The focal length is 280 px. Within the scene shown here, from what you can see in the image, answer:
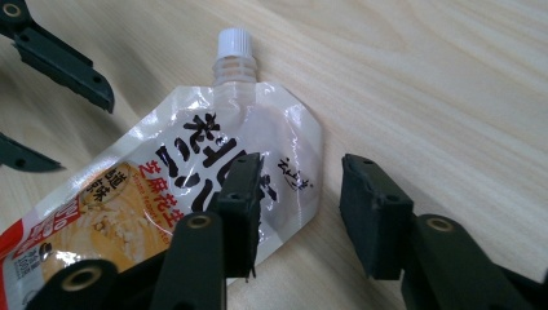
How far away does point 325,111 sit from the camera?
13.2cm

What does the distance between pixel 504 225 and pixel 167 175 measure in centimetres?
13.9

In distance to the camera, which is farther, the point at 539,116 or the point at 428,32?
the point at 428,32

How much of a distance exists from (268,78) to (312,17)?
0.042 metres

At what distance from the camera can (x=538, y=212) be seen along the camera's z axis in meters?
0.101

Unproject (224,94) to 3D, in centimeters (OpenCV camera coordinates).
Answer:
(-2.4, -2.9, 13.5)

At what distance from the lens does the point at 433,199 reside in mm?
110

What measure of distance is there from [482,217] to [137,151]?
0.153 m

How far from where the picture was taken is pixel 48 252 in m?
0.113

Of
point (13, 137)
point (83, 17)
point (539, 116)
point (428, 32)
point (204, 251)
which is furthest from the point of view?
point (83, 17)

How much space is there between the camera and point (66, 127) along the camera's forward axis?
0.167 meters

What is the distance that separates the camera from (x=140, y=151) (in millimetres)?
140

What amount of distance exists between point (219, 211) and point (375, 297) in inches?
2.87

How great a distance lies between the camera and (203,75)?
0.509 feet

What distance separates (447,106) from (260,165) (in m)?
0.088

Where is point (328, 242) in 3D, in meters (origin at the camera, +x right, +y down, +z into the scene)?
(0.022, 0.035, 0.114)

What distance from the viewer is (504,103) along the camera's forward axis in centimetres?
11.6

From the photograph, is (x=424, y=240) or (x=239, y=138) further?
(x=239, y=138)

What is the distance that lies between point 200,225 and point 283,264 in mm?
59

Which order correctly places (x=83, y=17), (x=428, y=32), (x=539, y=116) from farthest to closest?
(x=83, y=17) > (x=428, y=32) > (x=539, y=116)

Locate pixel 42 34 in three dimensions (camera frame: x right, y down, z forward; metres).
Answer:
(-0.103, -0.054, 0.124)

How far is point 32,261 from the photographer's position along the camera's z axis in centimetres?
11.2

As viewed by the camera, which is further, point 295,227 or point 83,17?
point 83,17
